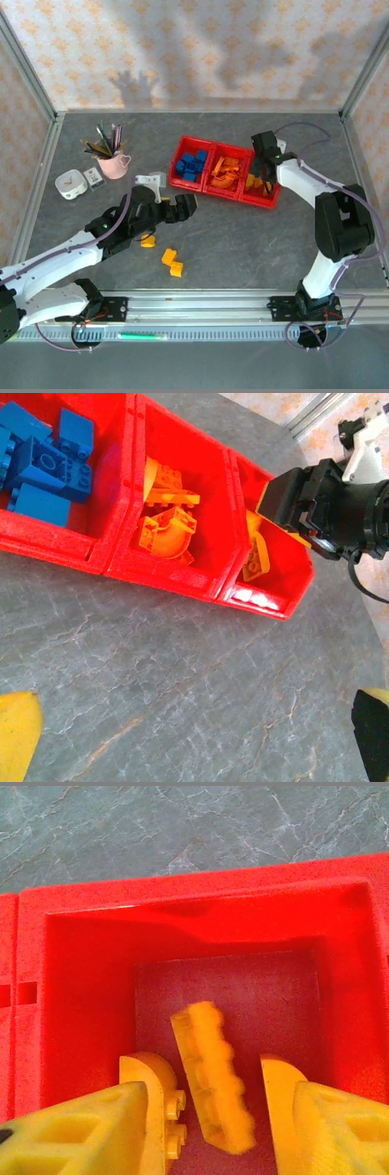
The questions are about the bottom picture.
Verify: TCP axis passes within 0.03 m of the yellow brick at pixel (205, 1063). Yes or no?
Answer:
yes
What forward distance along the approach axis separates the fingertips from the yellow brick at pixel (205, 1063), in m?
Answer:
roughly 0.04 m
